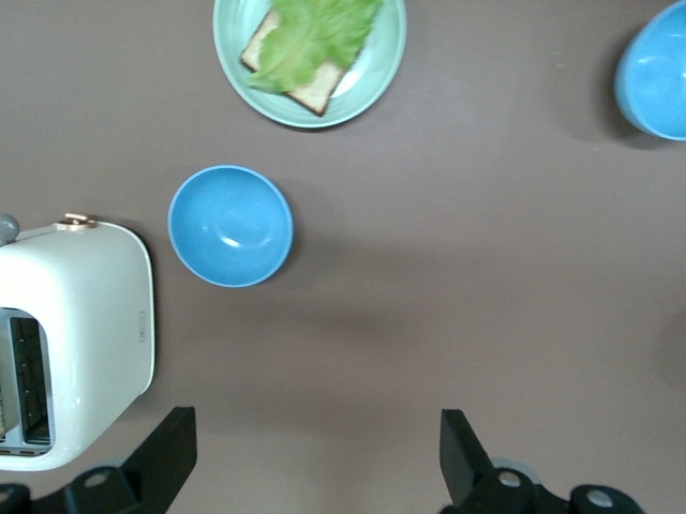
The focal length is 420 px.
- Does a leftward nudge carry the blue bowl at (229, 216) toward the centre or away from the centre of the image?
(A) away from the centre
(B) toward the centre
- (A)
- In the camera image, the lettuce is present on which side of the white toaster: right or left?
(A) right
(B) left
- (A)
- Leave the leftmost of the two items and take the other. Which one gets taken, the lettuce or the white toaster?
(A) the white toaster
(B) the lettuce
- (B)
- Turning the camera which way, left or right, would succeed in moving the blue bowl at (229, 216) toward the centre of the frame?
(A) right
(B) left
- (B)
